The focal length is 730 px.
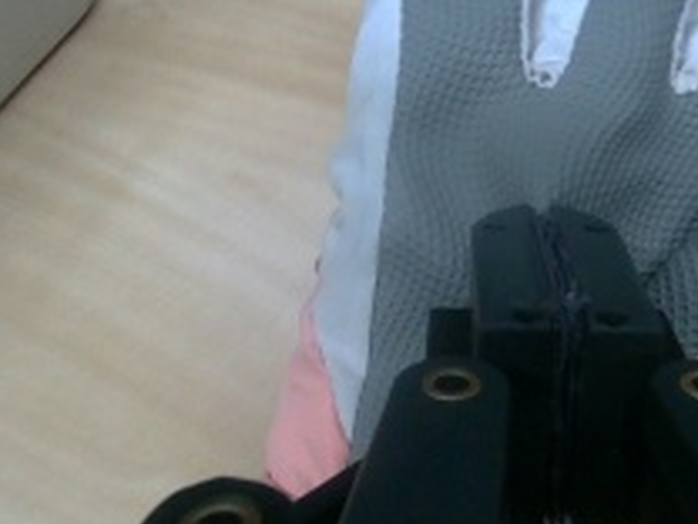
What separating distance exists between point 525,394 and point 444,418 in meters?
0.016

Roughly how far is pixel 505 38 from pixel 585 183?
0.029 meters

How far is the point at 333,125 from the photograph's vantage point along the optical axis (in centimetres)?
26.0

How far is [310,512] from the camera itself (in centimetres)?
6.5

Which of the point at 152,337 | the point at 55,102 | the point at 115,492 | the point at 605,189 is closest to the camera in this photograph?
the point at 605,189

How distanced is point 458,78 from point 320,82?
6.04 inches

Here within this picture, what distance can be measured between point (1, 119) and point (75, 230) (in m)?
0.063

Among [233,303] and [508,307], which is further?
[233,303]

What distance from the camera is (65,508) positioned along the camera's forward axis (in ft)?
0.701

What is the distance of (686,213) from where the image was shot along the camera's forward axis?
4.68 inches

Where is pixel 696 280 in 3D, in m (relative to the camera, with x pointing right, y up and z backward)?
(0.053, -0.003, -0.104)

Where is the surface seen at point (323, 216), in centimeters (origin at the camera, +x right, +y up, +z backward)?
(-0.7, 1.5, -24.3)

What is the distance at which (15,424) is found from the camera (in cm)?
22.8

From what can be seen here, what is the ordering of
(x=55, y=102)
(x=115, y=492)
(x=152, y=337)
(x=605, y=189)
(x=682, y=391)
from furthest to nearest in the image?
(x=55, y=102)
(x=152, y=337)
(x=115, y=492)
(x=605, y=189)
(x=682, y=391)

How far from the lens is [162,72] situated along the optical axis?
0.286 m

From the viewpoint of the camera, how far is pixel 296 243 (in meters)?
0.240

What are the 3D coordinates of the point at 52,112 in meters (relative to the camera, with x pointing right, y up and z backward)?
(-0.107, 0.055, -0.286)

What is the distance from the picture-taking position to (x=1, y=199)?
27.0cm

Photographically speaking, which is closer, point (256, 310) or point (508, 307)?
point (508, 307)

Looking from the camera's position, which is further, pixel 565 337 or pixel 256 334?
pixel 256 334

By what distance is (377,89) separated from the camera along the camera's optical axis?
131 millimetres

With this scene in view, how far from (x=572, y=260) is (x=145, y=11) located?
0.853ft

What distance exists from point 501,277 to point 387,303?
0.038 meters
